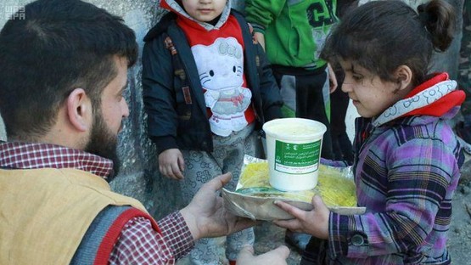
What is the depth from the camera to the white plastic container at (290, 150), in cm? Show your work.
Opposite edges: (294, 117), (294, 191)
Real size across the line of sight ≈ 21.9 cm
Apparent size = 191 - 117 = 74 px
Focal length ≈ 660 px
Depth = focal length * real size / apparent size = 660 * 21.9 / 74 = 195.3 cm
